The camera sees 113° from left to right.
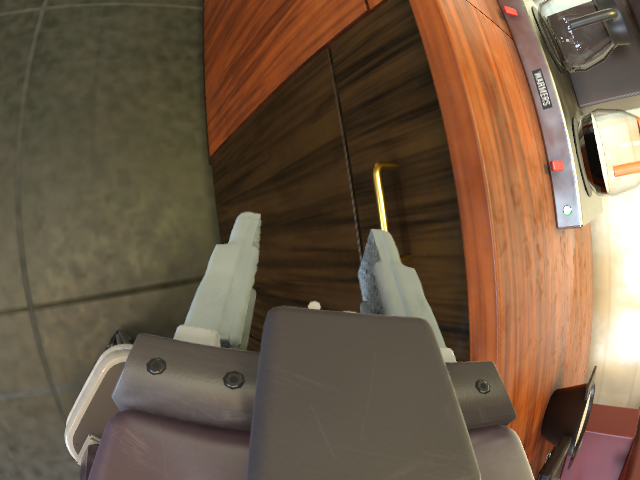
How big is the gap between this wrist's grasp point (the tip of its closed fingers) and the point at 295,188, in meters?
0.473

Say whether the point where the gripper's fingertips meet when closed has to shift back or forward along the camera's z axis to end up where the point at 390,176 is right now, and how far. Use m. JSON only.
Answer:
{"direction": "forward", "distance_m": 0.257}

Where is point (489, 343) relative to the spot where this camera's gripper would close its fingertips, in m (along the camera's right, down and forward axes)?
(0.183, 0.107, 0.141)

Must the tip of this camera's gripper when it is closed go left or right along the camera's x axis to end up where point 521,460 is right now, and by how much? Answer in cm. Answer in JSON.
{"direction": "right", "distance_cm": 4.9}

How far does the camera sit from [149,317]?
39.92 inches

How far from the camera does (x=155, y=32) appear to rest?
103.5cm

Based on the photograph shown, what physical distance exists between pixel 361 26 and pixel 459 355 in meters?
0.474

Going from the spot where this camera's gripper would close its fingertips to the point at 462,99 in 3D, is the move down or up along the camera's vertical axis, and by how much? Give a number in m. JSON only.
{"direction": "up", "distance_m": 0.146}

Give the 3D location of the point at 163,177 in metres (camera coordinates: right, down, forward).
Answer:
(-0.569, -0.227, 1.070)

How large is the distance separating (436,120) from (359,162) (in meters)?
0.145

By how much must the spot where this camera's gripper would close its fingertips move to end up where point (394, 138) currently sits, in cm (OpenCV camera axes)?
(10.0, -13.4, 24.1)

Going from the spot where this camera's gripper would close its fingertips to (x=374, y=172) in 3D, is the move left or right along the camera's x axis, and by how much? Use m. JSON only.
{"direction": "right", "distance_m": 0.069}

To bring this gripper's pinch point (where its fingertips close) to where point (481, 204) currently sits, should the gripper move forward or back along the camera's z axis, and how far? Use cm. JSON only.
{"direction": "forward", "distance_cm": 13.5}

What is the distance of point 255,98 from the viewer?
2.362 feet

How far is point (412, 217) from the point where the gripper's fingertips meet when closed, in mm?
267

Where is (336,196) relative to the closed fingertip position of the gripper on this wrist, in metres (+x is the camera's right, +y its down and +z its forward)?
(0.030, -0.072, 0.359)

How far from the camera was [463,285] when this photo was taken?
1.127ft

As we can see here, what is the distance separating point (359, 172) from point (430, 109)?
0.150 meters

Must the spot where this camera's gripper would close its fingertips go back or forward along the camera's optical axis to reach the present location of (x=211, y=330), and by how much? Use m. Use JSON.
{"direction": "back", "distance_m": 0.075}

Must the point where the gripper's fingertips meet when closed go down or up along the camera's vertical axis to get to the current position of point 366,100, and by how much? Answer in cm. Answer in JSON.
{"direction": "up", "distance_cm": 20.1}
